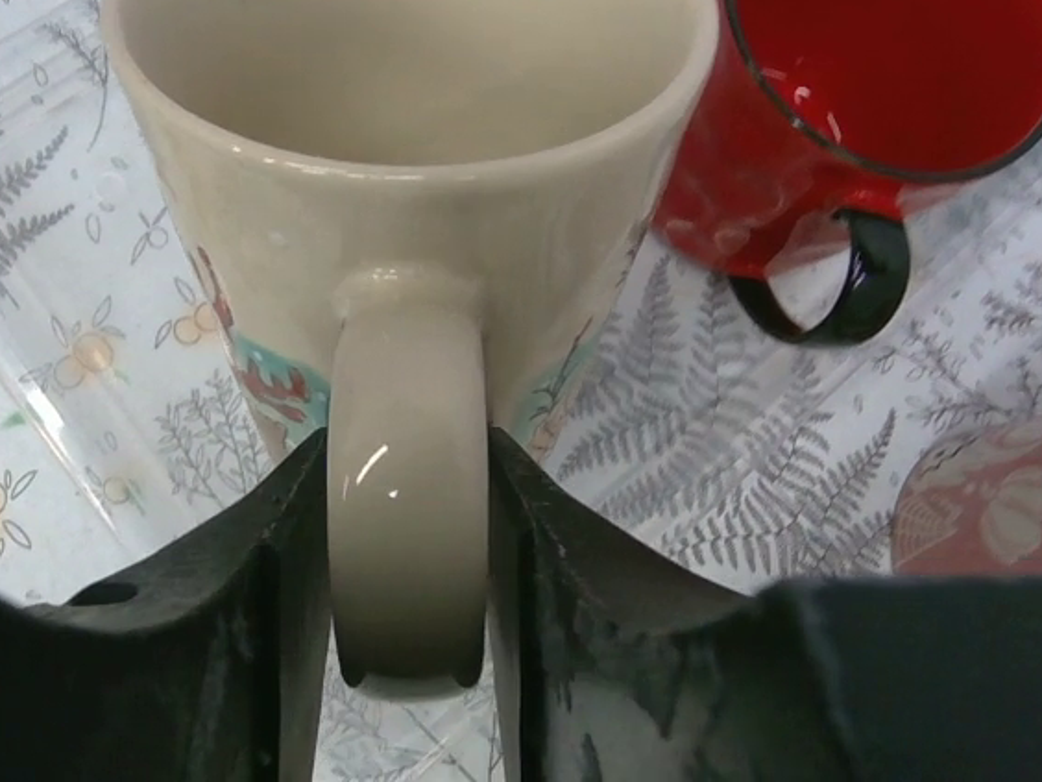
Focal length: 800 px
Q: What size is the handle along its longest edge? Roughly is fine. Say it as you would aloud.
A: two inches
Q: How far apart are the handle at (411, 487) and the red mug at (878, 82) in real space, point to point? Roughly is fine. Say it as you would aloud.
A: nine inches
Q: What's the z-distance of the red mug from the camera? Roughly is fine. Say it as you would aloud.
A: nine inches
